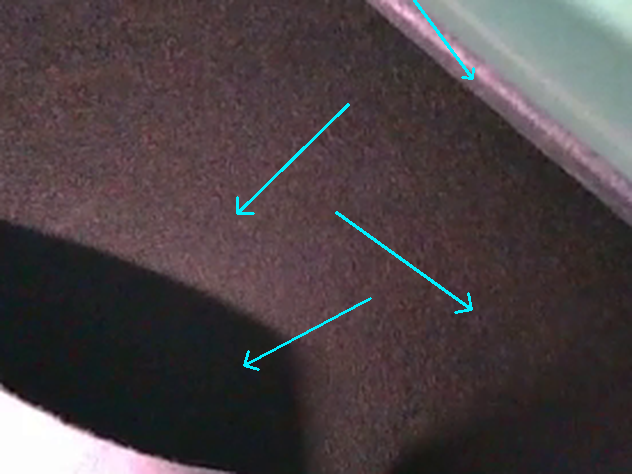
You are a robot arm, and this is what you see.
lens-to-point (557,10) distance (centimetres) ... 9
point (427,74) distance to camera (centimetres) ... 9
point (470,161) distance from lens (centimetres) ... 9
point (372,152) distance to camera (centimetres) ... 9
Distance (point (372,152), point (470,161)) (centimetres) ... 1
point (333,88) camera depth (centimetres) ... 9
